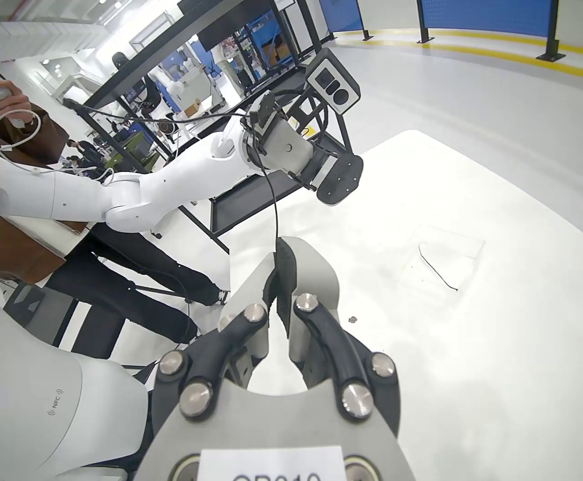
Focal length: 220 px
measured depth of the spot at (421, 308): 317 mm
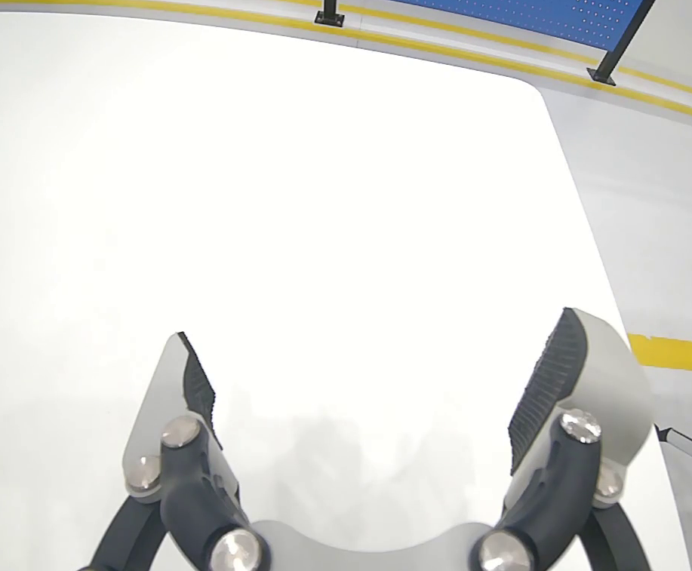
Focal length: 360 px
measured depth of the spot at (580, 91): 1845 mm
